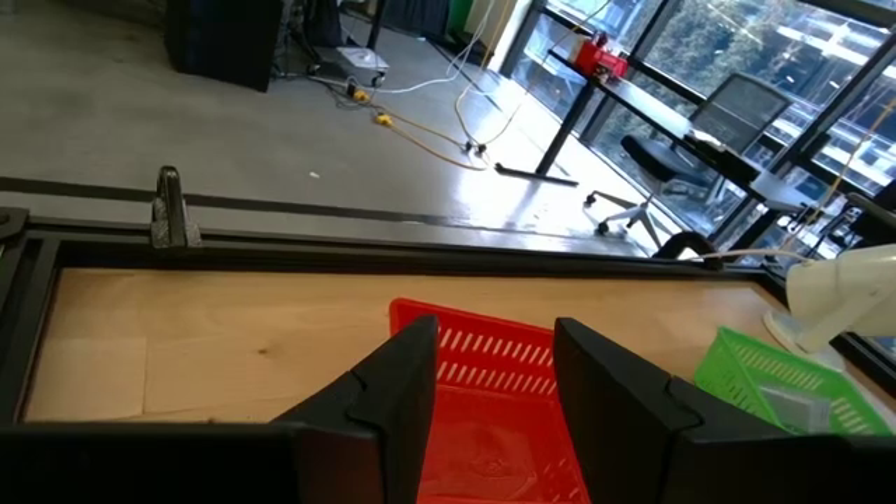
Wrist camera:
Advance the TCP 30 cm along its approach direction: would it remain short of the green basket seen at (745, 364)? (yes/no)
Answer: no
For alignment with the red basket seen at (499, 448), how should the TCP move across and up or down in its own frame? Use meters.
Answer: right 0.018 m and down 0.149 m
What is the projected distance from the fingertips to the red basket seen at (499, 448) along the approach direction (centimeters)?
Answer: 12.3 cm
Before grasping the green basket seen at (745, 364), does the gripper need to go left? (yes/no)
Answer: no
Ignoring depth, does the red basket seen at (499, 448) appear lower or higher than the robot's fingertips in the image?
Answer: lower
